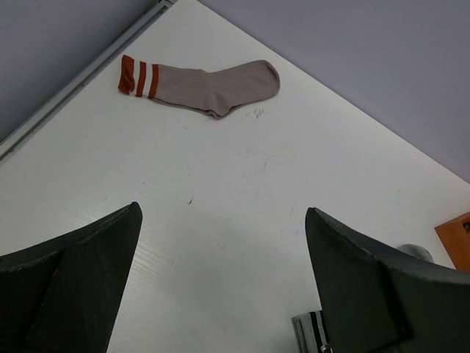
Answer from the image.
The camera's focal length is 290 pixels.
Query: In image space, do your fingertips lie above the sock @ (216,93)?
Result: Nope.
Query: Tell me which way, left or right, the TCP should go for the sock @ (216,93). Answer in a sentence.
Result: The lateral correction needed for the sock @ (216,93) is to the left.
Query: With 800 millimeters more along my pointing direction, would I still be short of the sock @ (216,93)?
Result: nope
